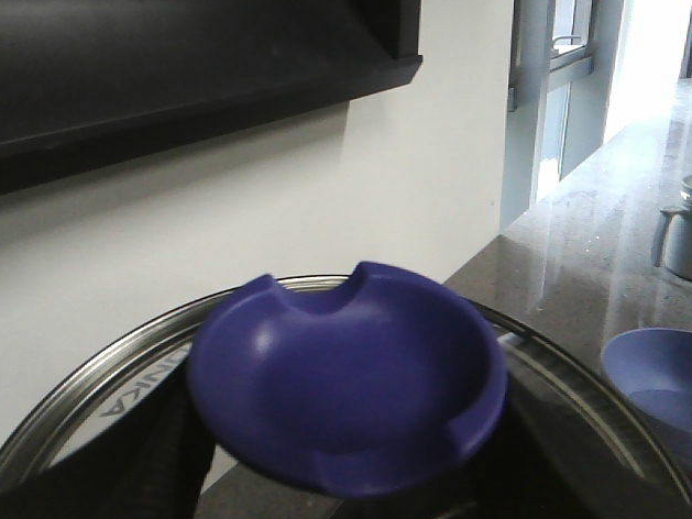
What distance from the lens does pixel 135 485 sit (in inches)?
3.54

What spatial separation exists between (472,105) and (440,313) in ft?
2.083

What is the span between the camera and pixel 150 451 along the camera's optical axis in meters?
0.096

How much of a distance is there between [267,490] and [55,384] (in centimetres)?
20.6

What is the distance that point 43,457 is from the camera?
7.1 centimetres

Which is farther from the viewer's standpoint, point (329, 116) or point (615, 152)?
point (615, 152)

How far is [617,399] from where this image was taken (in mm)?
166

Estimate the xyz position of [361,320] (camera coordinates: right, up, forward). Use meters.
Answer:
(0.004, -0.014, 0.126)

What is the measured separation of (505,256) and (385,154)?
0.328 m

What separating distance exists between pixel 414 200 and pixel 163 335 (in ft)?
1.621

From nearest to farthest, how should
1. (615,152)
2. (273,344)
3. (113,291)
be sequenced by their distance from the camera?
(273,344)
(113,291)
(615,152)

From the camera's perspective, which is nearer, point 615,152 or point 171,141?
point 171,141

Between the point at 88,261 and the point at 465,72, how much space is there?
0.508m

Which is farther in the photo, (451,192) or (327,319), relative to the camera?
(451,192)

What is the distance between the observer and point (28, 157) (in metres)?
0.230

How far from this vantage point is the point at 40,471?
68 mm

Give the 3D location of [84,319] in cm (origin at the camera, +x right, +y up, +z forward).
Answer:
(-16.2, -3.7, 34.0)

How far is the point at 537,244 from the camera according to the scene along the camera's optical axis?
0.844 metres

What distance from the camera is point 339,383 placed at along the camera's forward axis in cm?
11.3

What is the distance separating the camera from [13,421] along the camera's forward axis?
321 mm

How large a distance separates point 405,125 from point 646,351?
13.10 inches

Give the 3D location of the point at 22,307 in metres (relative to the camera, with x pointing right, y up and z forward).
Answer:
(-0.182, -0.027, 0.309)

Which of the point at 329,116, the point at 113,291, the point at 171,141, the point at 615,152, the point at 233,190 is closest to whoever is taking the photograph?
the point at 171,141
